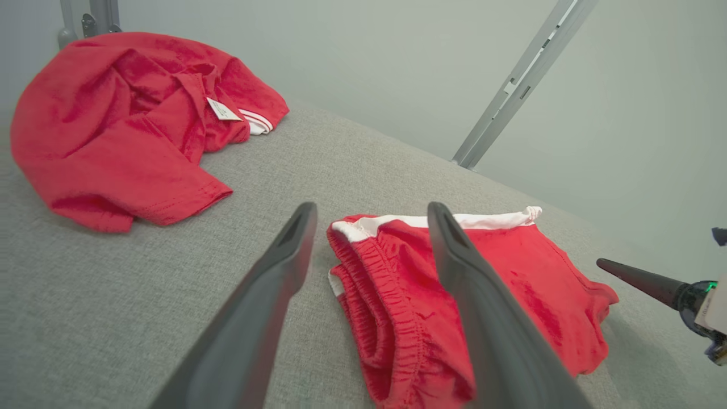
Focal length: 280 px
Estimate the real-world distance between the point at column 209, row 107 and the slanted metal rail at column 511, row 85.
69.1 cm
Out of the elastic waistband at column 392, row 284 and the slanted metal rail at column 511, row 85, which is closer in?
the elastic waistband
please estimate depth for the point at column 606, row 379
24.2 cm
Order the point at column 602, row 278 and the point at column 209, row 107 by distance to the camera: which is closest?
the point at column 209, row 107
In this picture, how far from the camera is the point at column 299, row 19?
64.1 cm
